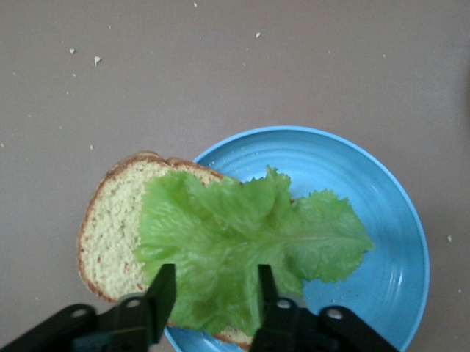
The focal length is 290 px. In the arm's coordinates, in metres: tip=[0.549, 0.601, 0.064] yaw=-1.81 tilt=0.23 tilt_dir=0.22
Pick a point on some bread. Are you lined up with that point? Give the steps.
Bread: at (110, 270)
Going straight down, the gripper lands at: (223, 272)
Offset right in the picture ≈ -0.075 m
Offset up in the picture ≈ 0.001 m
Picture right, in the arm's axes = (cos(yaw), sin(yaw)) = (cos(-1.81), sin(-1.81)) = (-0.237, -0.972)
Picture up, in the arm's axes = (-sin(yaw), cos(yaw)) = (0.972, -0.237)
Move = offset right × picture right + offset up × picture up = -0.075 × (-0.237, -0.972) + 0.001 × (0.972, -0.237) = (0.019, 0.073) m
Target = tip + move = (0.549, 0.601) + (0.019, 0.073) = (0.568, 0.674) m
Length of the move = √(0.019² + 0.073²) = 0.075 m
Lined up (within 0.02 m)? 0.075 ≥ 0.02, so no
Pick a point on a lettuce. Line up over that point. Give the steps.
Lettuce: at (221, 229)
Going straight down, the gripper lands at: (223, 272)
Offset right in the picture ≈ -0.001 m
Offset up in the picture ≈ 0.029 m
Picture right, in the arm's axes = (cos(yaw), sin(yaw)) = (cos(-1.81), sin(-1.81)) = (-0.237, -0.972)
Picture up, in the arm's axes = (-sin(yaw), cos(yaw)) = (0.972, -0.237)
Move = offset right × picture right + offset up × picture up = -0.001 × (-0.237, -0.972) + 0.029 × (0.972, -0.237) = (0.028, -0.006) m
Target = tip + move = (0.549, 0.601) + (0.028, -0.006) = (0.577, 0.595) m
Length of the move = √(0.028² + (-0.006)²) = 0.029 m
Already lined up (within 0.02 m)? 0.029 ≥ 0.02, so no
